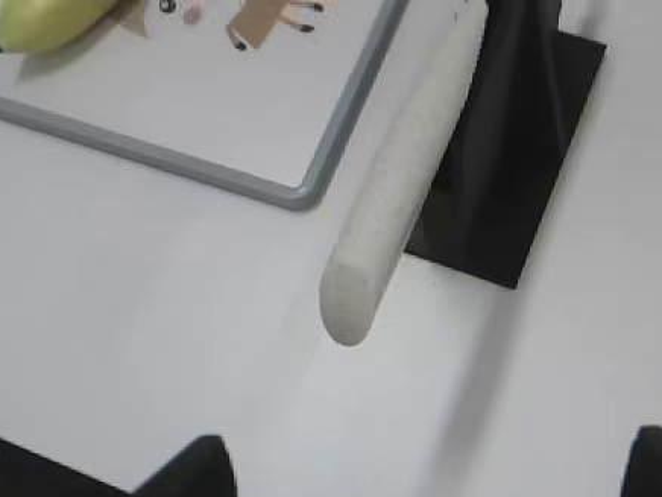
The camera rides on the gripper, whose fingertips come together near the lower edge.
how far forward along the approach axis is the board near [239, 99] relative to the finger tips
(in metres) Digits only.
0.335
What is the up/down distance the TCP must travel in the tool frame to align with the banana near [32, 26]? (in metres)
0.058 up
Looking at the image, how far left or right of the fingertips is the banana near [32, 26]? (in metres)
0.209 left
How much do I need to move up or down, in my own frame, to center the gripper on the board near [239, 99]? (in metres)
0.021 up
